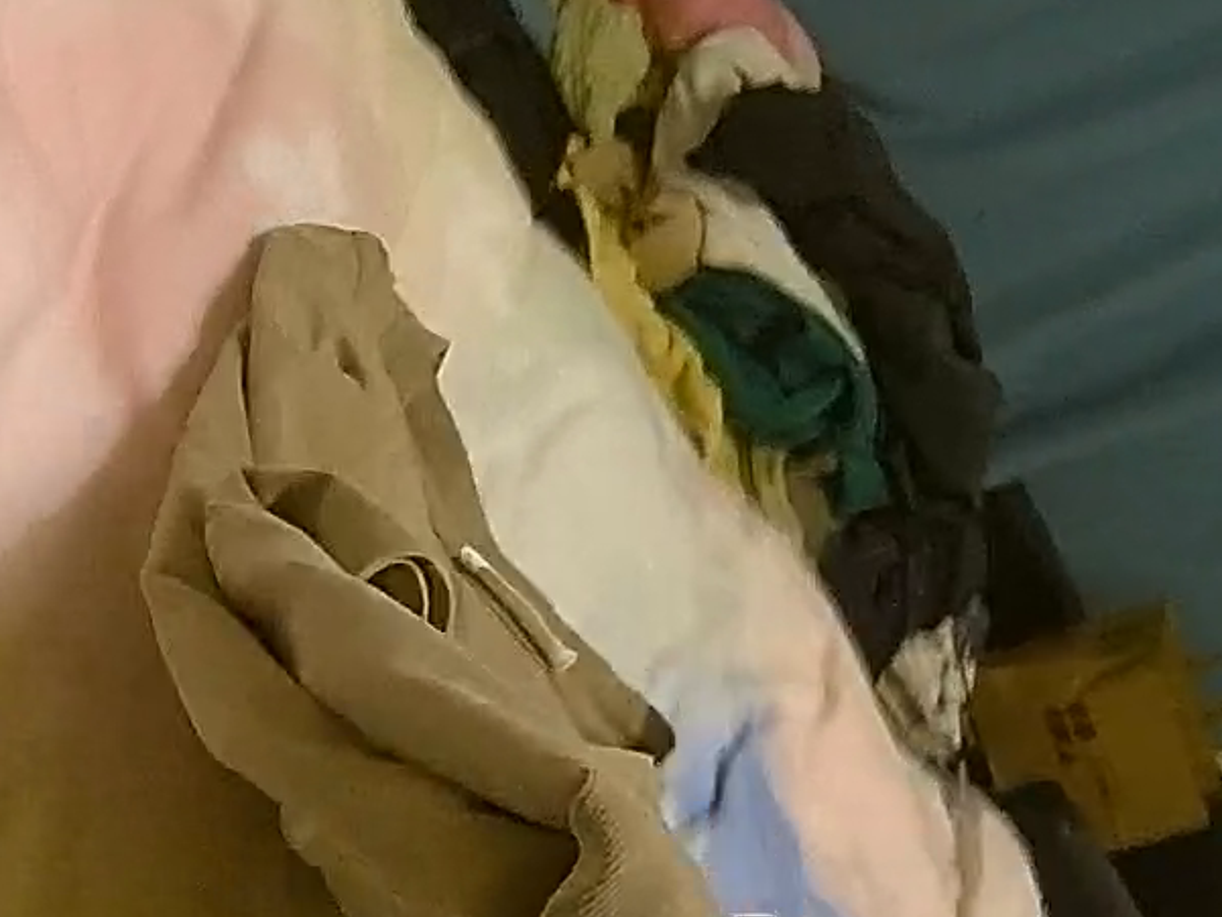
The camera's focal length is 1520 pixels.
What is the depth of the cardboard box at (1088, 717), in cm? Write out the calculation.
Actual span ≈ 30.3 cm
Edge pixels: (1065, 633), (1125, 846)
Span in pixels = √((1125 − 1065)² + (846 − 633)²) = 221 px
Depth = focal length × actual span / span in pixels = 1520 × 30.3 / 221 = 208.4 cm
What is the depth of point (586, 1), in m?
1.404
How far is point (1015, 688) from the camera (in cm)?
200.6
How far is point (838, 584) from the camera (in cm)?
149.7
